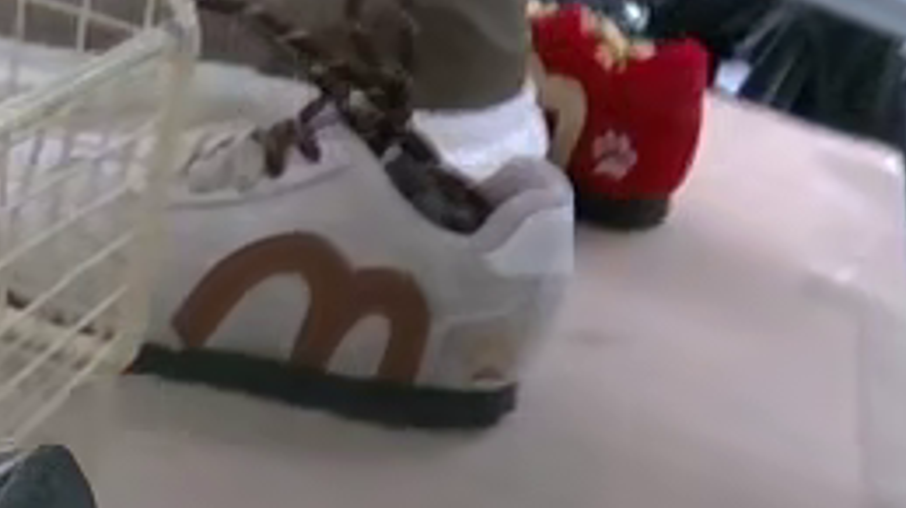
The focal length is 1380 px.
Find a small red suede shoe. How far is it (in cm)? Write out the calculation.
Pixel: (620, 99)
Edge pixels: (620, 33), (620, 225)
Apparent size = 225 - 33 = 192 px
Actual size ≈ 7.2 cm
Depth = focal length · actual size / apparent size = 1380 · 7.2 / 192 = 51.8 cm
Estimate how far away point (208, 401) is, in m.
0.36
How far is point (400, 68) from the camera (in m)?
0.38
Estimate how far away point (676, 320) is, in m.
0.48
